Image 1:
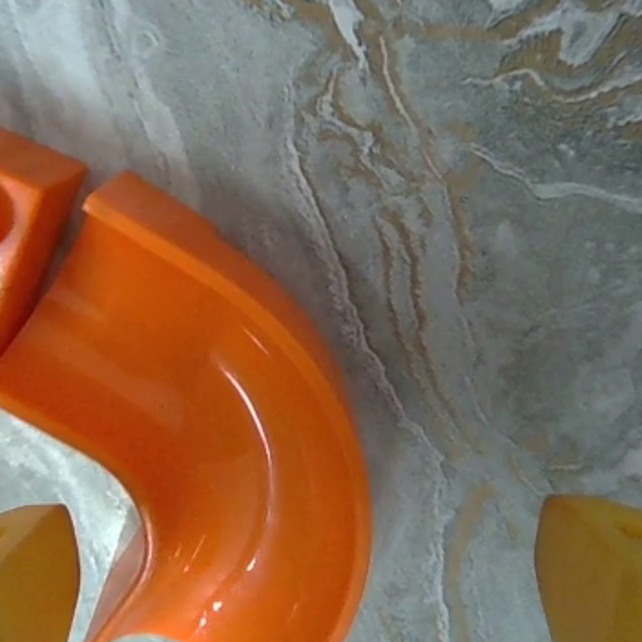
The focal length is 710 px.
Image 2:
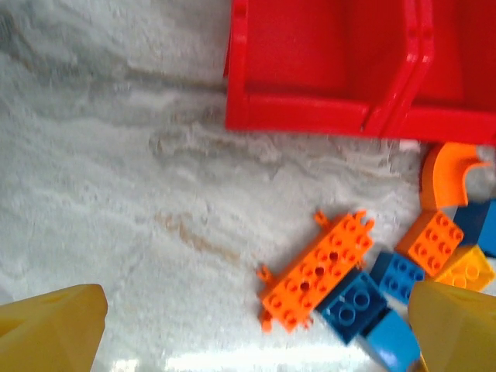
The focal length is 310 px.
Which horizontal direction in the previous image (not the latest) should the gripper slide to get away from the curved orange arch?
right
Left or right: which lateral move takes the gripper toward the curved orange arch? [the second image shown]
right
